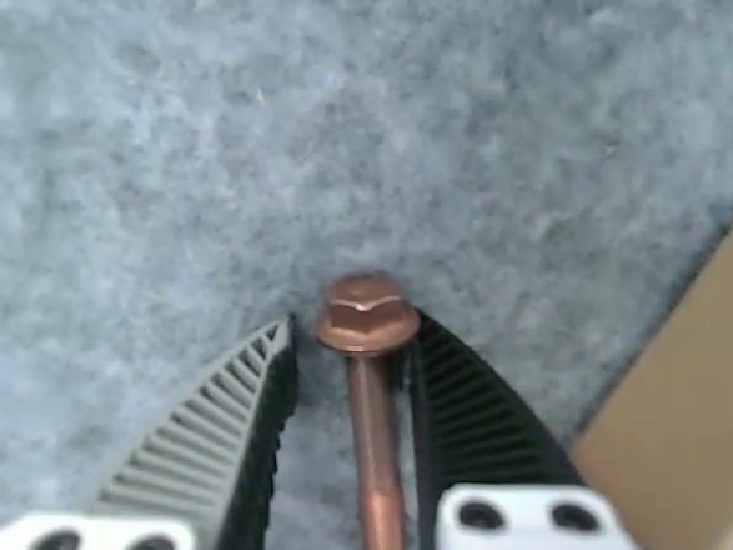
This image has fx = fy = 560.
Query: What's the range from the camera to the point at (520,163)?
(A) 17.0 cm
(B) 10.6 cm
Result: B
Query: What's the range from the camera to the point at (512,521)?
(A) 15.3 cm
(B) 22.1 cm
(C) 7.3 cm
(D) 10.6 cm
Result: C
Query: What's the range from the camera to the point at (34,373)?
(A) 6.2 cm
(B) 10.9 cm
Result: B
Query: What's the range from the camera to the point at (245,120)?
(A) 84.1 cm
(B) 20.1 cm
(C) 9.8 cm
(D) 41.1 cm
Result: C
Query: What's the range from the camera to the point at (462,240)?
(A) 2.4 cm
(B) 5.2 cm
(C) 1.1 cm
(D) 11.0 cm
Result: D
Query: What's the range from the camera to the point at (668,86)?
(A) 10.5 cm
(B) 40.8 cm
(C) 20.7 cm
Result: A
